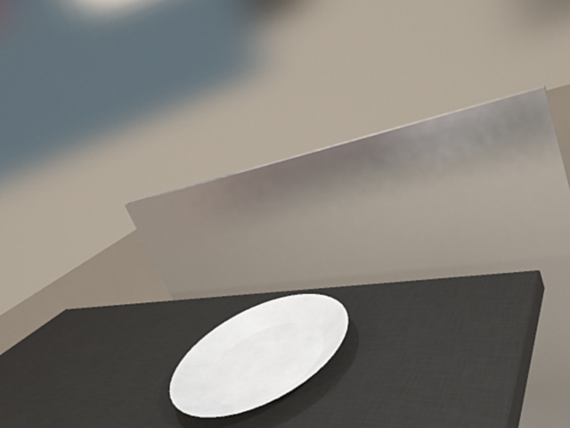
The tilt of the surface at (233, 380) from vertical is 90 deg.
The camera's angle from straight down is 75 deg.
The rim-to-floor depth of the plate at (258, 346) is 2.2 cm.
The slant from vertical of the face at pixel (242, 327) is 61 deg.
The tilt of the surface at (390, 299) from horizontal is 0 deg.
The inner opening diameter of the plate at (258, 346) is 25.2 cm.
